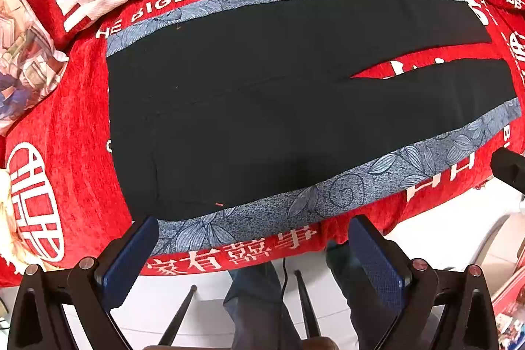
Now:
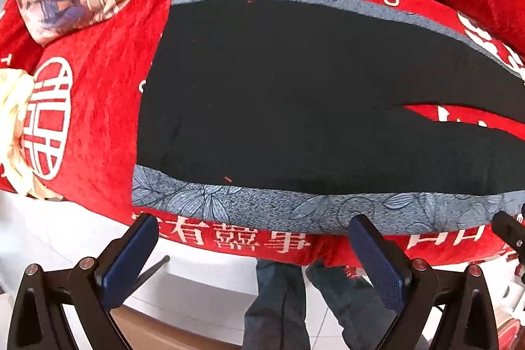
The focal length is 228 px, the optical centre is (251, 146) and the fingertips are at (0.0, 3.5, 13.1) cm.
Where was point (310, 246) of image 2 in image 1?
[317, 233]
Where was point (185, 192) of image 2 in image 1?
[186, 230]
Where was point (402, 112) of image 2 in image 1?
[357, 81]
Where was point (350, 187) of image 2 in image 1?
[332, 170]
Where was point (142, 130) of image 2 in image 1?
[125, 186]
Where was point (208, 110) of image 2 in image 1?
[177, 147]
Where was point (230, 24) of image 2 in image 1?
[167, 57]
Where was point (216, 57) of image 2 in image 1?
[166, 94]
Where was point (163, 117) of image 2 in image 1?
[138, 168]
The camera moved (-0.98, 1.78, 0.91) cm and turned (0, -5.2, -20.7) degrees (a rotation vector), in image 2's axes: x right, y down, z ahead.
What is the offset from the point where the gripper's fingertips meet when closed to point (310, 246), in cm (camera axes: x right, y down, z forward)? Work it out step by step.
Match in image 1: (317, 233)
Lens distortion: significant, but it mostly cancels in the depth
Without the rotation = (317, 233) rotated by (0, 5.2, 20.7) degrees = (303, 257)
Parallax in y = 257 - 246 = 11 px
Pixels from centre = 257 - 146 = 111 px
Depth = (focal length · move down - pixels from centre · move ahead) / parallax = (228 · 1.78 - 111 · 0.91) / 11 = (405.84 - 101.01) / 11 = 304.83 / 11 = 27.7 cm
Right of the camera ≈ 8.0 cm
Down from the camera ≈ 13.4 cm
Offset = (right, down, depth) - fingertips = (8.0, 13.4, 27.7) - (0.0, 3.5, 13.1) = (8.0, 9.9, 14.6) cm
Is that point where the fingertips would close? no
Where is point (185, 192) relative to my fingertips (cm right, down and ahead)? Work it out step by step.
Match in image 1: (186, 230)
Lens distortion: too large to triangulate
Estimated depth ≈ 25.8 cm
Right of the camera ≈ -7.9 cm
Down from the camera ≈ 5.4 cm
Offset = (right, down, depth) - fingertips = (-7.9, 5.4, 25.8) - (0.0, 3.5, 13.1) = (-7.9, 1.9, 12.7) cm
Is that point where the fingertips would close? no
